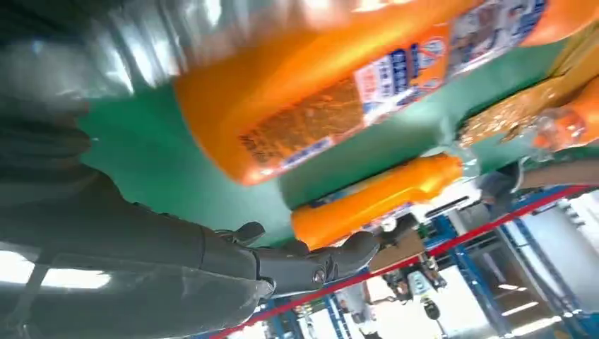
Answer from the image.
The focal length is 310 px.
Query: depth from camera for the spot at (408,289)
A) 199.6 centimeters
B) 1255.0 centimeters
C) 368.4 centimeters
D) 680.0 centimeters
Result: C)
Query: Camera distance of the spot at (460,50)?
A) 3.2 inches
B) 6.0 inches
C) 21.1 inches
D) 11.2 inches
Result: B)
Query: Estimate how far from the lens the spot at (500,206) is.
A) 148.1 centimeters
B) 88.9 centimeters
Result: B)
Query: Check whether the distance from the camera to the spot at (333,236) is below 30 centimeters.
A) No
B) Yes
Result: A)
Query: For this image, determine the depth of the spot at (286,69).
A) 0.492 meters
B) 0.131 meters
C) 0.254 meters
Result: B)
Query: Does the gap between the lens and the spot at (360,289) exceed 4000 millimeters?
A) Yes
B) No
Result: B)
